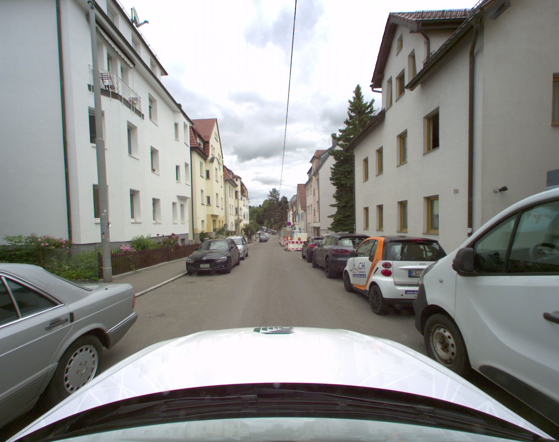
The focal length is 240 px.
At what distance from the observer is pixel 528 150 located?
6.93 meters

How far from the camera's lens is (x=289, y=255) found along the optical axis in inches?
731

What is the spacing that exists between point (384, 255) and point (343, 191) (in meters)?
19.3

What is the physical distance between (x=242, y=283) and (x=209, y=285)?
3.41 ft

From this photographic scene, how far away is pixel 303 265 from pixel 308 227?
29.4 m

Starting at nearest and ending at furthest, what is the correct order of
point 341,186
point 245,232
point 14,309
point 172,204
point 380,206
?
1. point 14,309
2. point 380,206
3. point 172,204
4. point 341,186
5. point 245,232

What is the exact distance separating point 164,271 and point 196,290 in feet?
14.2

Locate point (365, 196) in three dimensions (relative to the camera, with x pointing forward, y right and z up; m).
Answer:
(15.03, 5.17, 1.42)

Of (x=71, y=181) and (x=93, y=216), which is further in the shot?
(x=93, y=216)

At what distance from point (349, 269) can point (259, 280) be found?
303cm

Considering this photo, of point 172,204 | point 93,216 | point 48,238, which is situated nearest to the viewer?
point 48,238

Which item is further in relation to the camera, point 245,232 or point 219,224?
point 245,232

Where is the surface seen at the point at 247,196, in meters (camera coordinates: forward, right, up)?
(69.82, -9.27, 6.94)

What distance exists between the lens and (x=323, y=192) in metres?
30.7

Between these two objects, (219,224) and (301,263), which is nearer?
(301,263)

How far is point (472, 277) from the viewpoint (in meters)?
2.39

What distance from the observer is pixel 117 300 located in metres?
2.86

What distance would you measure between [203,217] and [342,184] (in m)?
15.9

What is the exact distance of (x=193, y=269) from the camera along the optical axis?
9.62 metres

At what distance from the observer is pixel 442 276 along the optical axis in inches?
110

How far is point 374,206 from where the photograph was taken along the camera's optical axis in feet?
45.5

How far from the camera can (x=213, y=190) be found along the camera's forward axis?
1174 inches

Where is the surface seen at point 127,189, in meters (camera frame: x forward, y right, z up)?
(11.19, -7.10, 1.43)
